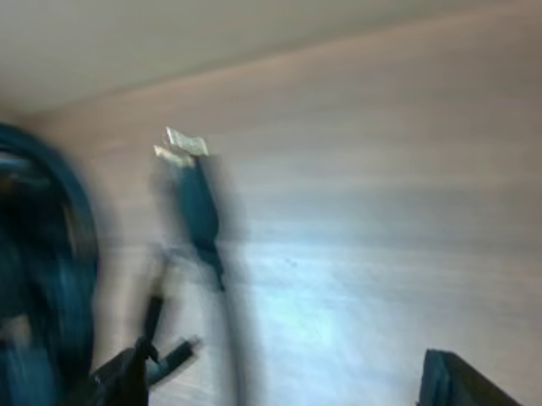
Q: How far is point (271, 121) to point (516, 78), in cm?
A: 25.2
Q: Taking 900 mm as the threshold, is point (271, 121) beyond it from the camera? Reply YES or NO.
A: NO
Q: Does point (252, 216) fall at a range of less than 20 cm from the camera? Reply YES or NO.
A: NO
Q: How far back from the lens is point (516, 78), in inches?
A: 15.4
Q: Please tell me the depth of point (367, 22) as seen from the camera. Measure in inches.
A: 20.0
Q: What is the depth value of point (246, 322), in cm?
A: 46.1
